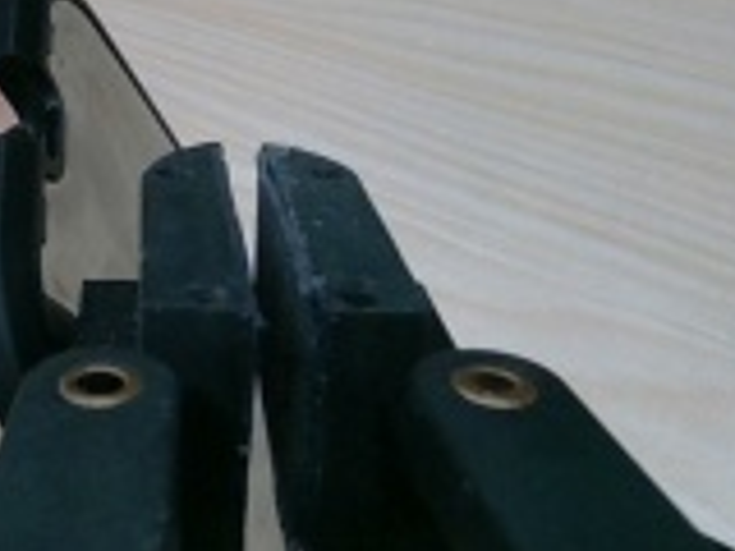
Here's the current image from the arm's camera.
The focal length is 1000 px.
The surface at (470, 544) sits 7 centimeters from the camera.
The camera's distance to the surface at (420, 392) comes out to 7 centimeters.
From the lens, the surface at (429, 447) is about 7 centimeters away.
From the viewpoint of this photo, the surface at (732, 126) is 32 centimeters away.
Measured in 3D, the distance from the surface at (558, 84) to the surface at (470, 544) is 28 centimeters.
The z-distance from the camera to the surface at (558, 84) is 33 centimeters.
